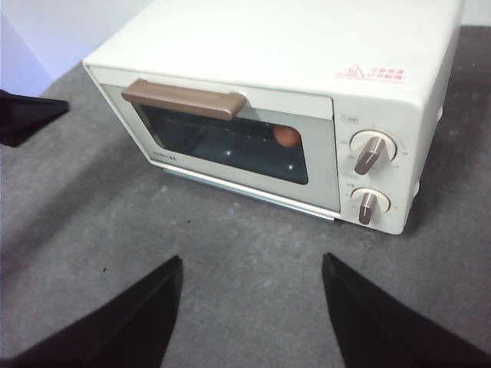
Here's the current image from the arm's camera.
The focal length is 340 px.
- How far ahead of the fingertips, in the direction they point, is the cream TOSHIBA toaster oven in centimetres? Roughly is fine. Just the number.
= 18
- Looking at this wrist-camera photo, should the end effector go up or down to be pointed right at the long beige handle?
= up
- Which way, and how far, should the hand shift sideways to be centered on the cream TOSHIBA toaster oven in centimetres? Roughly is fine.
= 4 to the right
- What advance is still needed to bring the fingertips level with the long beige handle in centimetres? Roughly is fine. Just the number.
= 20
